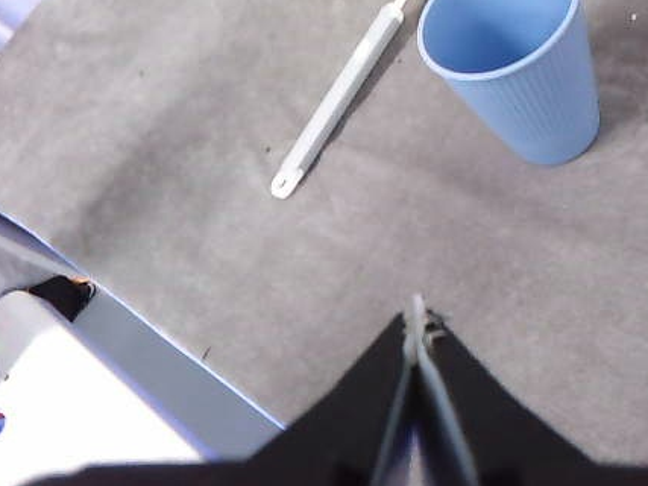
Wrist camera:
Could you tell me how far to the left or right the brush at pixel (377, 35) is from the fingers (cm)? 2.9 to the left
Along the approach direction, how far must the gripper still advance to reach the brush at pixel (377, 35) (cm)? 39.9
